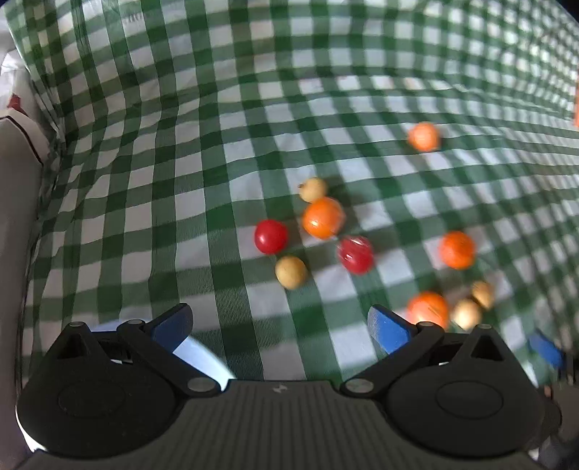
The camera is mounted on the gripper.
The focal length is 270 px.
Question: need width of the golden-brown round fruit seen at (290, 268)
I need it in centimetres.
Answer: About 2.5 cm

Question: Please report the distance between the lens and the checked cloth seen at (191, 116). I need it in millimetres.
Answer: About 313 mm

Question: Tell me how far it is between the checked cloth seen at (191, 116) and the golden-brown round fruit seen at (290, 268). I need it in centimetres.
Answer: About 24.4 cm

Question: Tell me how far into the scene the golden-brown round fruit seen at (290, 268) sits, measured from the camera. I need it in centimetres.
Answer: About 21.5 cm

